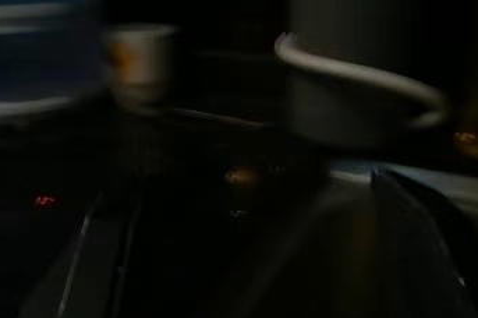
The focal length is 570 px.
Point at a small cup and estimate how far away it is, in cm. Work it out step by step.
Position in the image: (140, 48)
Edge pixels: (110, 66), (172, 66)
Size in the image = 172 - 110 = 62 px
Actual size ≈ 6.9 cm
Distance from the camera = focal length * actual size / size in the image = 570 * 6.9 / 62 = 63.4 cm
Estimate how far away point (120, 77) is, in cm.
63.6
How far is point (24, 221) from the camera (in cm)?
37.3
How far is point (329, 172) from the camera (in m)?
0.498
